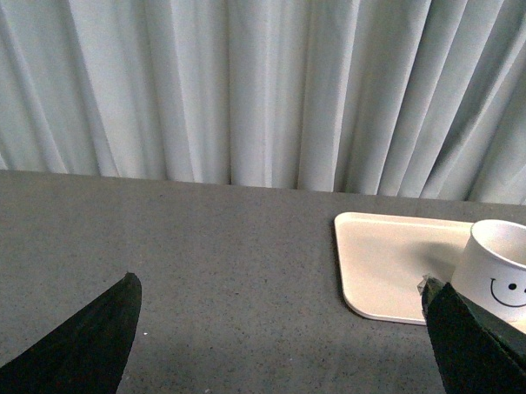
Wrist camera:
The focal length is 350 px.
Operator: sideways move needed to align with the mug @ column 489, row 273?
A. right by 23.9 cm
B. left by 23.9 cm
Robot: A. right by 23.9 cm
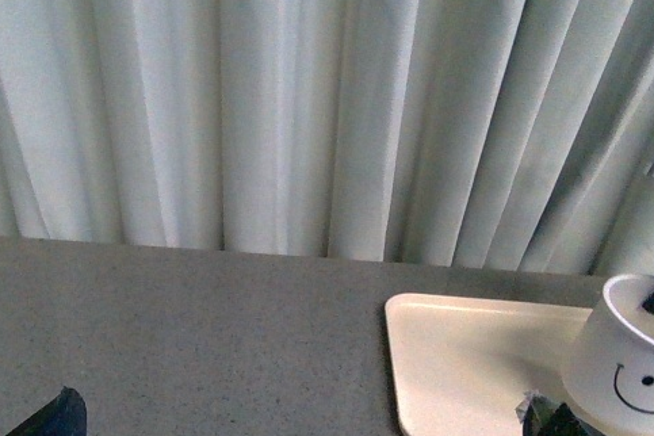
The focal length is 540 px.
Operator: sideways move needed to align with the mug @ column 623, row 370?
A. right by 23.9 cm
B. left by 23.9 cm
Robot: A. right by 23.9 cm
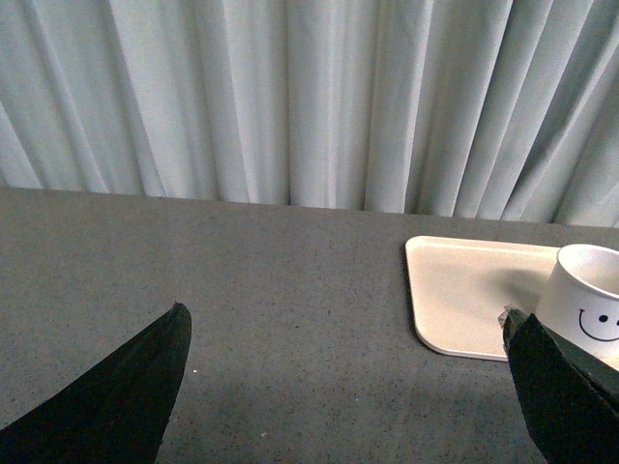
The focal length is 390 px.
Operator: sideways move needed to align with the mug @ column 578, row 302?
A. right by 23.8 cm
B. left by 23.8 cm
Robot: A. right by 23.8 cm
